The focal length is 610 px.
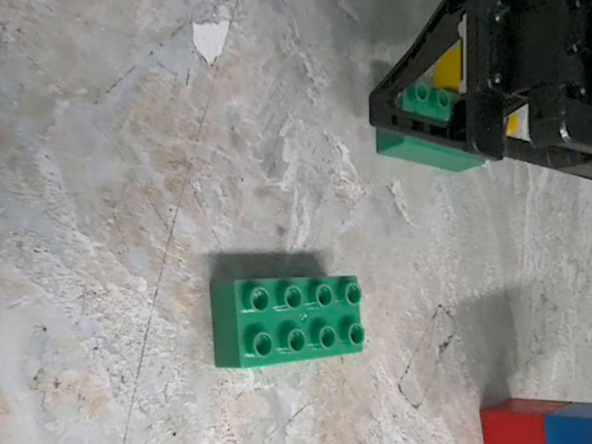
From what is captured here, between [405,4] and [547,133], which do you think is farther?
[405,4]

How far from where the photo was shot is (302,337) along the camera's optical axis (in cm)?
24.3

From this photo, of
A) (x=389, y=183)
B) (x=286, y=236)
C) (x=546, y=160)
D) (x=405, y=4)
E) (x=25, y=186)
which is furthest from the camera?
(x=405, y=4)

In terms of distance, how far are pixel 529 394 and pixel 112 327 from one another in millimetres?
265

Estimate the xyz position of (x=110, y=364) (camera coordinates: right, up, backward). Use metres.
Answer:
(-0.067, -0.049, -0.218)

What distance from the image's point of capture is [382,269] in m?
0.308

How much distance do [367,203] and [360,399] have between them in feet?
0.295

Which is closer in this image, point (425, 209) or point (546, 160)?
point (546, 160)

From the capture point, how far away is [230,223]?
0.258 m

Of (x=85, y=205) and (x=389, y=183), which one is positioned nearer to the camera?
(x=85, y=205)

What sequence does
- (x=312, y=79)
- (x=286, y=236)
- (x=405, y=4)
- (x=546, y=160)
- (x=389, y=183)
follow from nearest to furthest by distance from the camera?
(x=546, y=160) < (x=286, y=236) < (x=312, y=79) < (x=389, y=183) < (x=405, y=4)

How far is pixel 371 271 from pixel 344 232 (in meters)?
0.024

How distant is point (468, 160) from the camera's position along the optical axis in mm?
331

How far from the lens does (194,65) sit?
0.853 feet

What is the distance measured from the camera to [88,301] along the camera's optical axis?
217 millimetres

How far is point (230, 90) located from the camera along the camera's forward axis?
0.268 meters

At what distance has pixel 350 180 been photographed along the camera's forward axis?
11.96 inches

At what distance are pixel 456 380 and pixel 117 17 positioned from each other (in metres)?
0.234

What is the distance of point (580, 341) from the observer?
41.4 cm

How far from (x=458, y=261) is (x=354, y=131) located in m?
0.095

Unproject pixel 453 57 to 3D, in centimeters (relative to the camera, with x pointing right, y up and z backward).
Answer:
(7.1, 6.8, -28.9)

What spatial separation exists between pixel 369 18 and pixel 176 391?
202mm

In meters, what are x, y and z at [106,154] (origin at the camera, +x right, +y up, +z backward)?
(-0.070, 0.022, -0.230)
